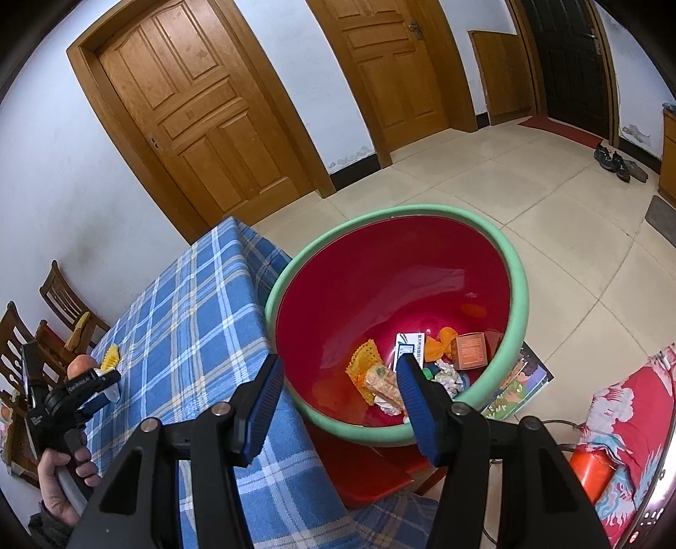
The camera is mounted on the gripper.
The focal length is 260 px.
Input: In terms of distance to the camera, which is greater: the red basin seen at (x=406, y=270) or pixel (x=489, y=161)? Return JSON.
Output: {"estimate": "pixel (x=489, y=161)"}
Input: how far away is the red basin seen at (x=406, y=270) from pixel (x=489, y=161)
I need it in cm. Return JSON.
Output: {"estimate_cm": 143.0}
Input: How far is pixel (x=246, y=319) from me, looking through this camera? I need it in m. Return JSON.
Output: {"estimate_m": 0.227}
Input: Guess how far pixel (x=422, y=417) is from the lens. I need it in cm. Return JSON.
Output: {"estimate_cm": 7.9}
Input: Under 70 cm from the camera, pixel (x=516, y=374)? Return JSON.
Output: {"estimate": true}
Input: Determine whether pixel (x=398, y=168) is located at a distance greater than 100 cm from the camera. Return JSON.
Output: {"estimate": true}
